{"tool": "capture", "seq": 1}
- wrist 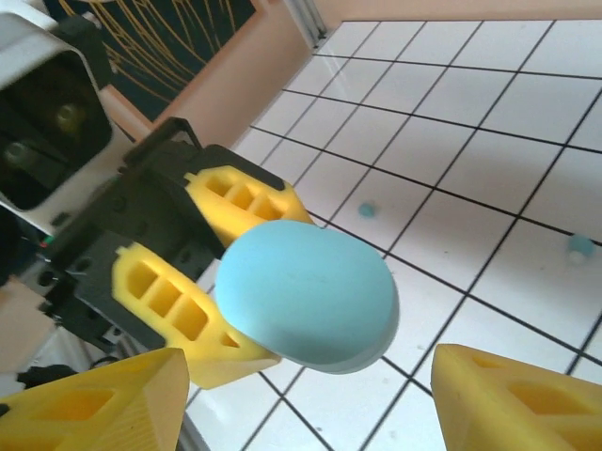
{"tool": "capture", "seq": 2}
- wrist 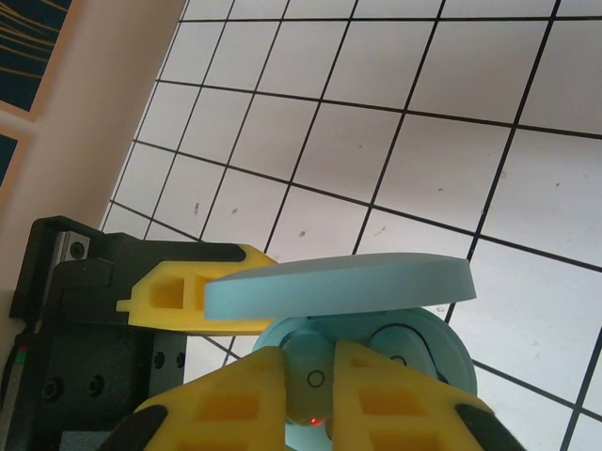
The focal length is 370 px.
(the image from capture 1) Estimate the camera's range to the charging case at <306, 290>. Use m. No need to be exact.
approximately 0.10 meters
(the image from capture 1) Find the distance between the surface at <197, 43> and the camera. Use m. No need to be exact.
approximately 0.68 meters
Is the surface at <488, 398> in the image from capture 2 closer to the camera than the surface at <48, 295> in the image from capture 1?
no
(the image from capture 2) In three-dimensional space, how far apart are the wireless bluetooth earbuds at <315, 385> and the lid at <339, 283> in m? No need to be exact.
approximately 0.03 meters
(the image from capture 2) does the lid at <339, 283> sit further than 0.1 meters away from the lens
no
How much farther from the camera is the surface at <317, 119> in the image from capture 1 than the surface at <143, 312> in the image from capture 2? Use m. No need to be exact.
0.53 meters
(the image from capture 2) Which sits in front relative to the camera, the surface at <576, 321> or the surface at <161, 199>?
the surface at <576, 321>
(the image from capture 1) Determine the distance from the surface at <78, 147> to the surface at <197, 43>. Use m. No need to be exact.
approximately 0.66 meters
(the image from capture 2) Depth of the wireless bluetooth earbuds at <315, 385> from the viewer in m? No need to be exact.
approximately 0.08 meters
